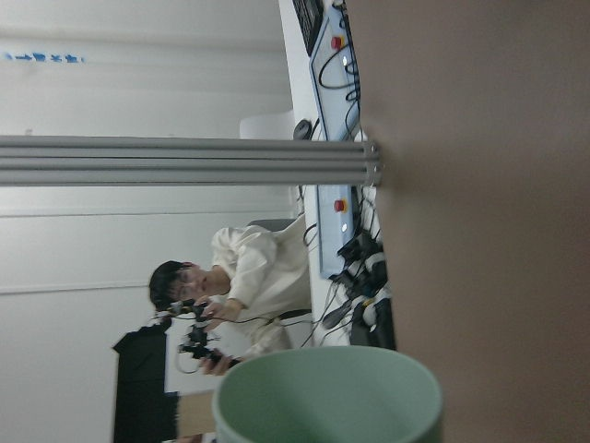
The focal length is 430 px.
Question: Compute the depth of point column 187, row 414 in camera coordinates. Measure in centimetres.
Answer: 107.6 centimetres.

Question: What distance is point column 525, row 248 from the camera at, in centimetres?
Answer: 39.5 centimetres.

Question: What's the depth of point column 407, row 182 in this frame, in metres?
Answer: 0.588 metres.

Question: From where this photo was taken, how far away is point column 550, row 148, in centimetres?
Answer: 36.6 centimetres.

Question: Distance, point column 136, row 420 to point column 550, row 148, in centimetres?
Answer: 105.3 centimetres.

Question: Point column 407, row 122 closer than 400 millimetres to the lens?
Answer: No.

